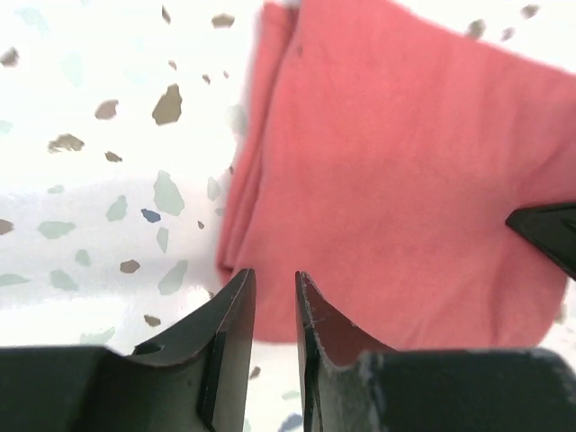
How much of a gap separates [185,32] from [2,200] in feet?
0.43

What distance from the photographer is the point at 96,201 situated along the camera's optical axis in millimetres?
193

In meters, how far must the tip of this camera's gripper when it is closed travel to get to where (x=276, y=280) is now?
0.07

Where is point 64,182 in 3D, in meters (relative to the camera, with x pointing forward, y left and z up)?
(0.187, 0.124, 0.020)

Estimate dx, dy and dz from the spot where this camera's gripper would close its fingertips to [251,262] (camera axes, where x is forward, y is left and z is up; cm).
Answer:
(6.4, 1.7, -0.2)

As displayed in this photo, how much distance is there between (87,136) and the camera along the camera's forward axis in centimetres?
18.8

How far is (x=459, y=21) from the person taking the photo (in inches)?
10.01

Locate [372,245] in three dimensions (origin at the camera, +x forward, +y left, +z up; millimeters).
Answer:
(230, -51, -17)

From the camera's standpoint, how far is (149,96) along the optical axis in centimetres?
19.6

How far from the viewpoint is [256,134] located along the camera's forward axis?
211 millimetres

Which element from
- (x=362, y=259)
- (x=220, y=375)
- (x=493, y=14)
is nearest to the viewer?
(x=220, y=375)

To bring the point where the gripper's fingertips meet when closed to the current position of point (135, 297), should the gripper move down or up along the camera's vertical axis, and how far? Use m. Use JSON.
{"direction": "down", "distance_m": 0.022}

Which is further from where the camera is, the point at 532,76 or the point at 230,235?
the point at 532,76

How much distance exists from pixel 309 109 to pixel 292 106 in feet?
0.04

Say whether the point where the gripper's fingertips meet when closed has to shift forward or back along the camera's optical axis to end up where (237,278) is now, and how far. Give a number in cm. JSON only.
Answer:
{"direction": "back", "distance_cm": 1.9}

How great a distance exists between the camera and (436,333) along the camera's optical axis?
0.808ft

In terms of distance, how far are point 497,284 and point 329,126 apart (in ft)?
0.55

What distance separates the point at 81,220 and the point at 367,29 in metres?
0.20

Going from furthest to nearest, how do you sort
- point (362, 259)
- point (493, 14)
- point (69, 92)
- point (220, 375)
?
point (493, 14)
point (362, 259)
point (69, 92)
point (220, 375)

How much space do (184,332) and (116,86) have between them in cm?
16.3

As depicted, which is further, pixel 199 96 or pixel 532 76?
pixel 532 76

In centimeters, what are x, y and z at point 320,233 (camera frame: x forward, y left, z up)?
(22.1, -1.7, -0.9)

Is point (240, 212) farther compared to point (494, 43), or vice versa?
point (494, 43)

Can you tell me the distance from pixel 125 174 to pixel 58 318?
88 millimetres

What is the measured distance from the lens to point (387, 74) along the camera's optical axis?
22.5 cm

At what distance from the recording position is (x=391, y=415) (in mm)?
30

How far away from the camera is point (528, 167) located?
246 millimetres
